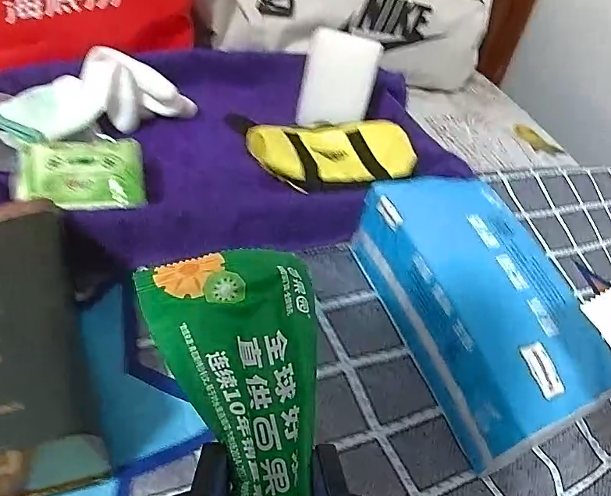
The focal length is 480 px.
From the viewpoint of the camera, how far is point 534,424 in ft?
0.58

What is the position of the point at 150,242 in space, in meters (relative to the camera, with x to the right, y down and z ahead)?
(-0.081, -0.005, 0.243)

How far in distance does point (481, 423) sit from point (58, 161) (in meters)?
0.26

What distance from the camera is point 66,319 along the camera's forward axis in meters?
0.16

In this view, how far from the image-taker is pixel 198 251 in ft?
0.85

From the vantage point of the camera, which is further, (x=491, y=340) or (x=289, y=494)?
(x=491, y=340)

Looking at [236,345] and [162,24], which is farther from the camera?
[162,24]

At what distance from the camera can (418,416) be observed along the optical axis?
0.23 meters

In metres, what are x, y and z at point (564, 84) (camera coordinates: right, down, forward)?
(0.394, -0.266, 0.630)

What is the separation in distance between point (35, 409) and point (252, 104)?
31.6 cm

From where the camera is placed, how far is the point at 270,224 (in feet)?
0.87

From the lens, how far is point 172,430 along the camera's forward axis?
0.647ft

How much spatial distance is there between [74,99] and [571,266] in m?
0.40

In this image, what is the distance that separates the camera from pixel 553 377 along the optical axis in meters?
0.19

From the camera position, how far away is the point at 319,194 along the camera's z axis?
27.2cm

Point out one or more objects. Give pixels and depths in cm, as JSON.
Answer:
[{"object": "yellow pouch", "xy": [326, 158], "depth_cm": 32.1}, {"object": "long green snack packet", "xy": [252, 404], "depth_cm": 11.5}, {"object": "grey Nike bag", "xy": [353, 6], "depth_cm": 41.3}, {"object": "blue tissue pack", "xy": [482, 310], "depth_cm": 21.2}, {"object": "white block", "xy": [338, 76], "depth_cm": 34.9}, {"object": "purple towel", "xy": [190, 186], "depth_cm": 30.2}]

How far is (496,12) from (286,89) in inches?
18.89

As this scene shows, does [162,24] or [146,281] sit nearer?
[146,281]
